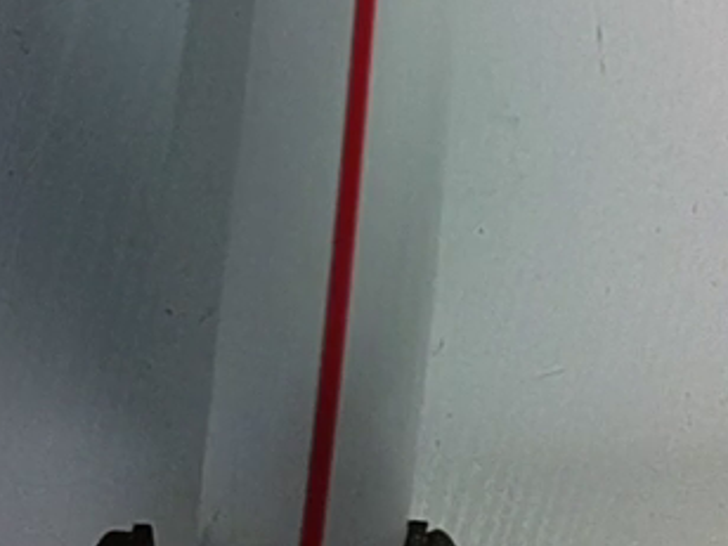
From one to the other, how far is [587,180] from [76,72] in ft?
0.29

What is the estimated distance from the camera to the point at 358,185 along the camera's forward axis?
0.09 meters

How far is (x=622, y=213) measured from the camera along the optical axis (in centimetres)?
14.1

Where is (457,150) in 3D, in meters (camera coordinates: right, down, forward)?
(0.015, -0.020, 0.129)

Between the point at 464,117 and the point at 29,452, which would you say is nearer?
the point at 29,452

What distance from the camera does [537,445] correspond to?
0.449 ft

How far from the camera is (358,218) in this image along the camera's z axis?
0.09m

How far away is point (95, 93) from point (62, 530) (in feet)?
0.21

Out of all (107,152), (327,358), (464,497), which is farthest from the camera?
(464,497)

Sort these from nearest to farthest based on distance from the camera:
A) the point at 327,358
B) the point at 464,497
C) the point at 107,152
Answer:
the point at 327,358 < the point at 107,152 < the point at 464,497

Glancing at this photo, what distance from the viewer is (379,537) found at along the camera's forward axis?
0.296 feet

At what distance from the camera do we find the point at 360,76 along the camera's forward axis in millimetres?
89

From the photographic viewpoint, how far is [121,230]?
111 mm

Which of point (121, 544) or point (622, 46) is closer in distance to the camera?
point (121, 544)

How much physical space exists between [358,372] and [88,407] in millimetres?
45

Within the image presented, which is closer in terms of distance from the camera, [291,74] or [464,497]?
[291,74]

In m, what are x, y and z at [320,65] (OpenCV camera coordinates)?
(-0.005, -0.023, 0.088)

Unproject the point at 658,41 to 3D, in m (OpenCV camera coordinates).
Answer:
(0.057, -0.043, 0.143)

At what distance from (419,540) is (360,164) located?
4.5cm

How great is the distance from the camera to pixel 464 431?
5.19 inches

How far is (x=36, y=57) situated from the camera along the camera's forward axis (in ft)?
0.34

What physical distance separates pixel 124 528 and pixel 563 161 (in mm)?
93
